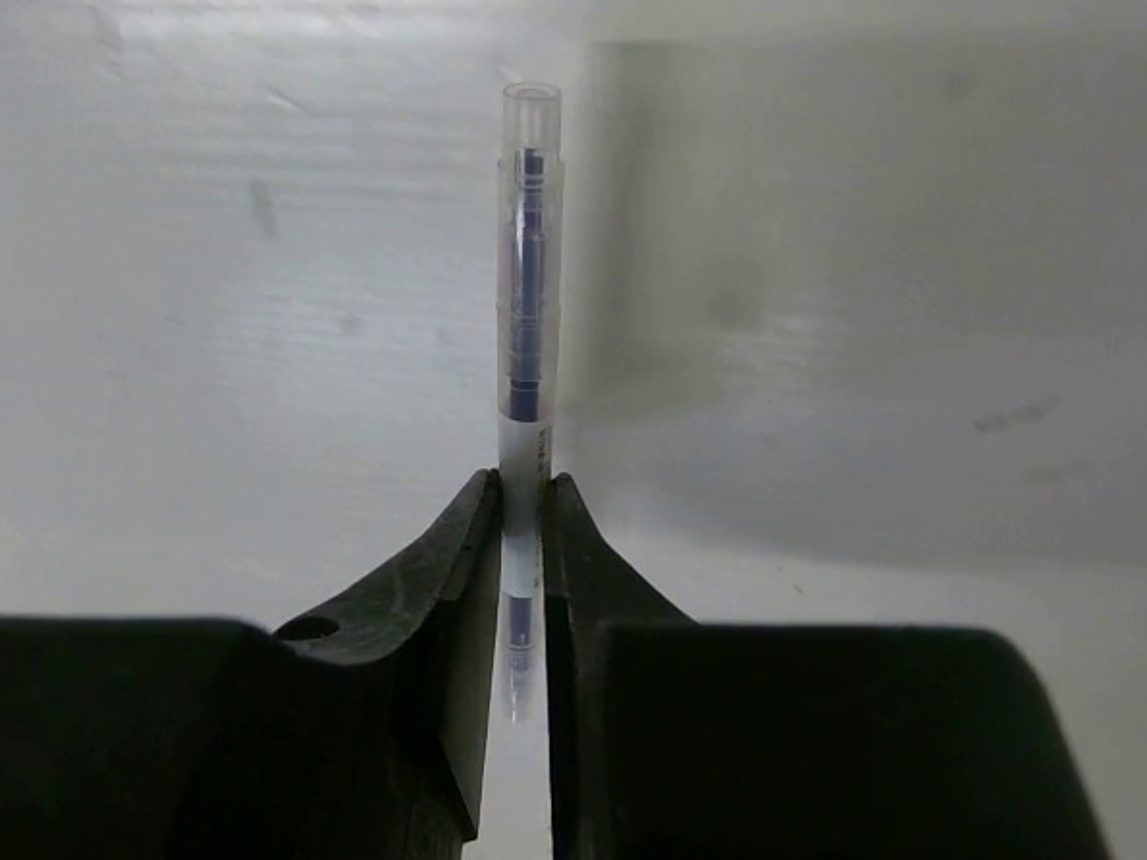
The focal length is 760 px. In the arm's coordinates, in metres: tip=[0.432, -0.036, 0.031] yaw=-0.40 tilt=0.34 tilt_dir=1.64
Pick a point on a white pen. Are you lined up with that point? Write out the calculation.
White pen: pixel (529, 166)
Going straight down, the gripper lands at: (539, 437)
Gap right in the picture: about 0.001 m
Gap up in the picture: about 0.061 m
Picture right, in the arm's axes = (cos(yaw), sin(yaw)) = (cos(-0.40), sin(-0.40)) = (0.921, -0.389)
Picture up, in the arm's axes = (-sin(yaw), cos(yaw)) = (0.389, 0.921)
Move = gap right * picture right + gap up * picture up = 0.001 * (0.921, -0.389) + 0.061 * (0.389, 0.921) = (0.025, 0.056) m
Goal = tip + move = (0.432, -0.036) + (0.025, 0.056) = (0.457, 0.020) m
Distance to move = sqrt(0.025^2 + 0.056^2) = 0.061 m
Lined up (within 0.02 m)? 0.061 >= 0.02, so no
